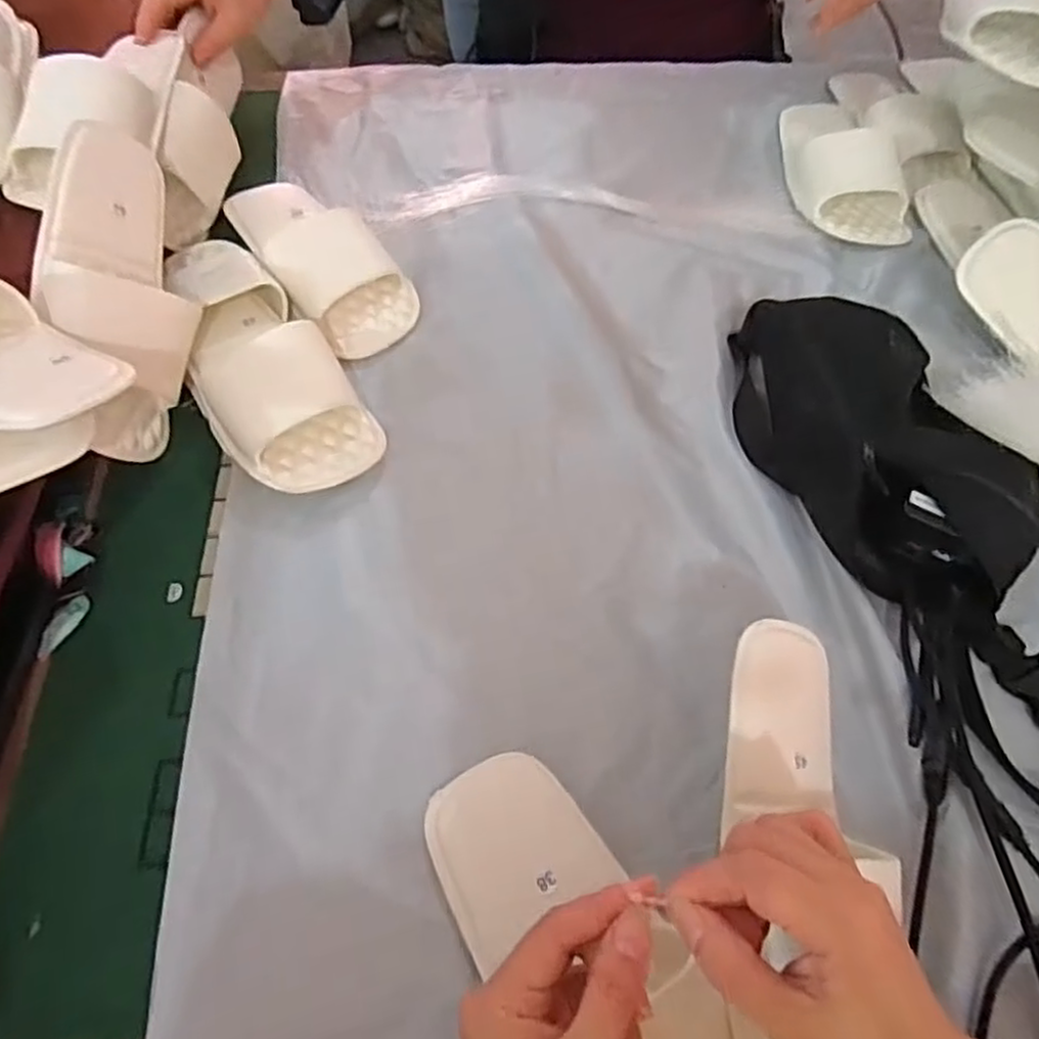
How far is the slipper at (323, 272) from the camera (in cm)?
62.3
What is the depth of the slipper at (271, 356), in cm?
55.1
